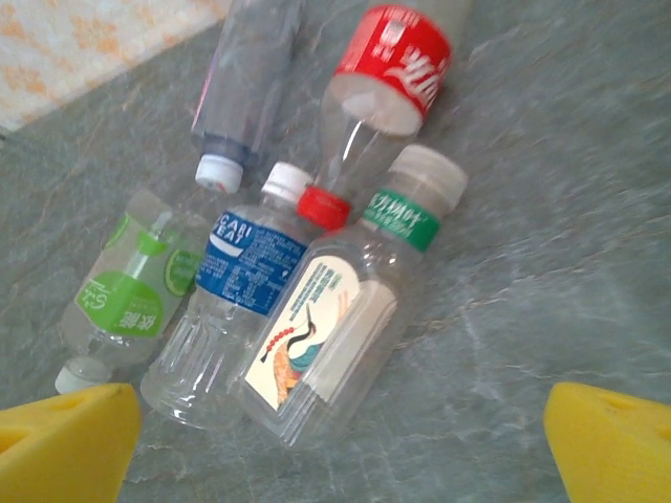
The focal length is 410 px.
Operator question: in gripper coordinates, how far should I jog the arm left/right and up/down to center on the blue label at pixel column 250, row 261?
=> To line the gripper up with the blue label at pixel column 250, row 261 in its own frame, it should move 0.050 m left and 0.034 m down.
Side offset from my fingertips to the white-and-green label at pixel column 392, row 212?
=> For the white-and-green label at pixel column 392, row 212: 0.026 m right.
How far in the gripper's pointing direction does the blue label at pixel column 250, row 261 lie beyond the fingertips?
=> Around 0.133 m to go.
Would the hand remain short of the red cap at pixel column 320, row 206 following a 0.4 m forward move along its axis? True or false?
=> False.
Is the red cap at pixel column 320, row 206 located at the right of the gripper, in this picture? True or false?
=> False.
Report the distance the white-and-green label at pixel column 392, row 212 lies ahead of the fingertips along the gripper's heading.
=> 0.123 m ahead.
